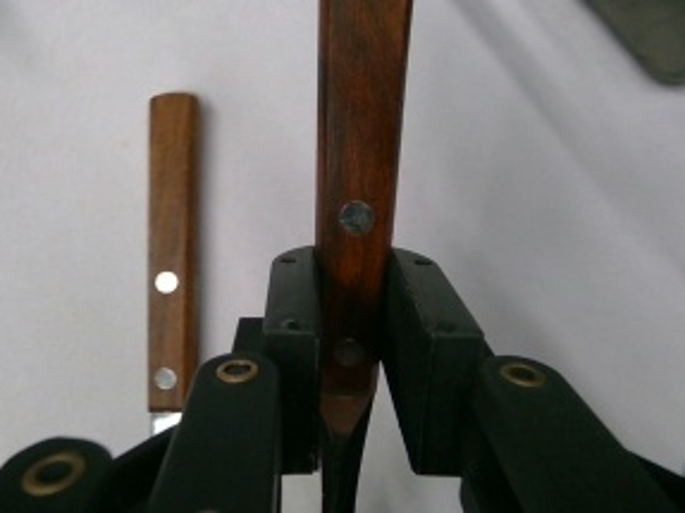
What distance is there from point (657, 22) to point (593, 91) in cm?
2.5

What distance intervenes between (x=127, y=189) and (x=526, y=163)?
12.3 cm

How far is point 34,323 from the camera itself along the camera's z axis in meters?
0.157

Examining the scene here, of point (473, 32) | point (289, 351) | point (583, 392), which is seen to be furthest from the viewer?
point (473, 32)

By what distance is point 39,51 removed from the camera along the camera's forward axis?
6.90 inches

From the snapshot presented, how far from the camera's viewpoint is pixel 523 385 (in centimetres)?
7.0

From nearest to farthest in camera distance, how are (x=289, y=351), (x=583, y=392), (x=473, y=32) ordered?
(x=289, y=351) < (x=583, y=392) < (x=473, y=32)

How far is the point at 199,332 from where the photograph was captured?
15.2 cm

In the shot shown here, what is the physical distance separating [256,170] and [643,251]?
0.370ft

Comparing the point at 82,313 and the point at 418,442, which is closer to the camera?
the point at 418,442

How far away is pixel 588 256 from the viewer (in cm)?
15.0

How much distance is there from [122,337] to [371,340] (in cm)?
9.4

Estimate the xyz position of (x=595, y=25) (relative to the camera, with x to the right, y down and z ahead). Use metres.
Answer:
(0.076, -0.070, 0.162)

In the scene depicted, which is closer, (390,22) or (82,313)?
(390,22)

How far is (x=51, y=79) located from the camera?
17.3 cm

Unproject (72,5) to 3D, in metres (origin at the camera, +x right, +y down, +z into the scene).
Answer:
(-0.098, -0.091, 0.178)

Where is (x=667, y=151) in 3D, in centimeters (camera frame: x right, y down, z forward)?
(9.1, -3.0, 15.4)

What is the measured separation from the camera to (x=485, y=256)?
0.497 ft

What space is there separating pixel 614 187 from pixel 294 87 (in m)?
0.099

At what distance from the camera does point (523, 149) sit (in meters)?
0.157

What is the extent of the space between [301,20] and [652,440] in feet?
0.522

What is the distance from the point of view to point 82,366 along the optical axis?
0.153 meters

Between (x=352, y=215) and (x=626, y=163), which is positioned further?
(x=626, y=163)
